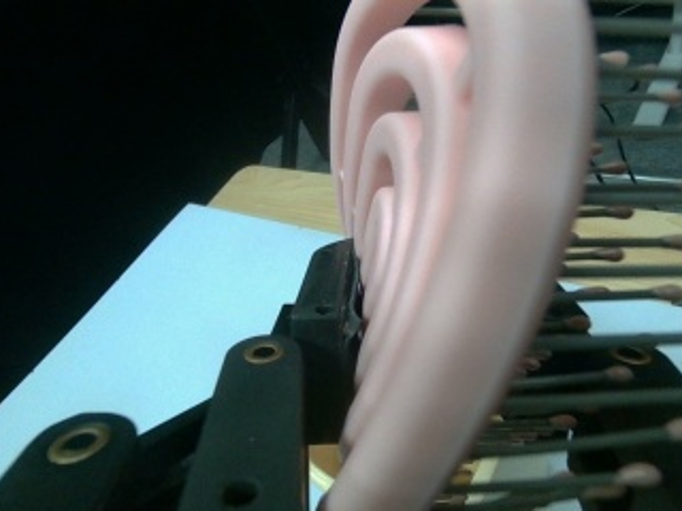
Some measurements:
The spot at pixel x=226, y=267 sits 19.1 inches from the camera.
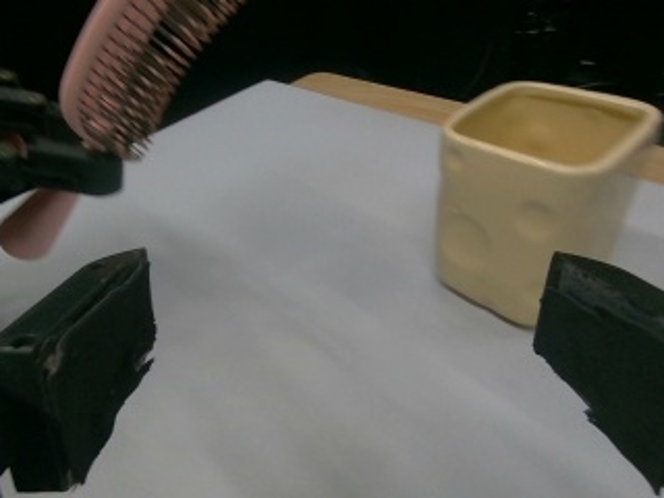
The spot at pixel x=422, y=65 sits 61.7 inches from the camera.
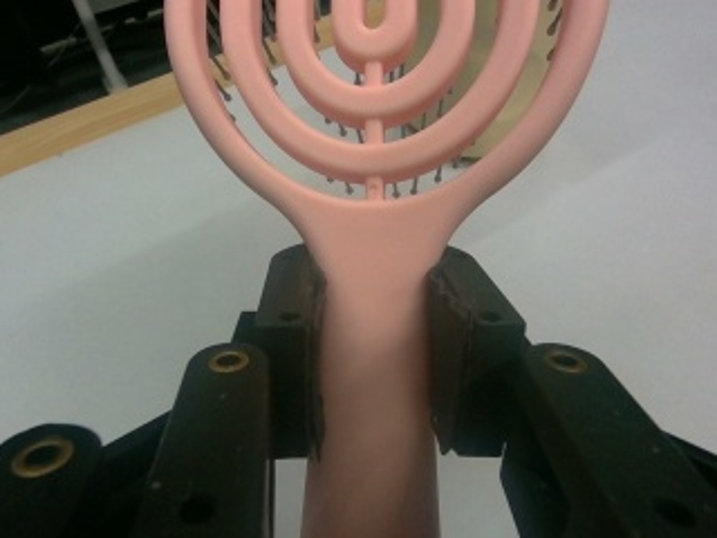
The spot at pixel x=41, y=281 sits 10.4 inches from the camera.
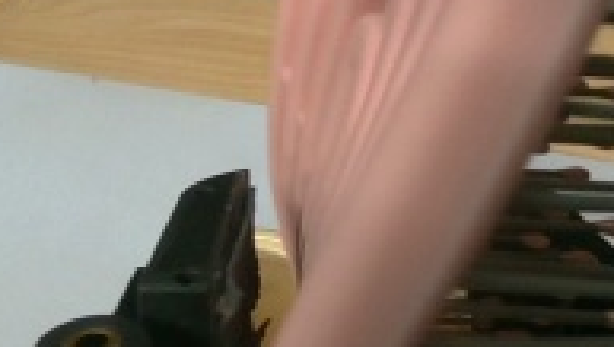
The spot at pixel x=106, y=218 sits 13.1 inches from the camera.
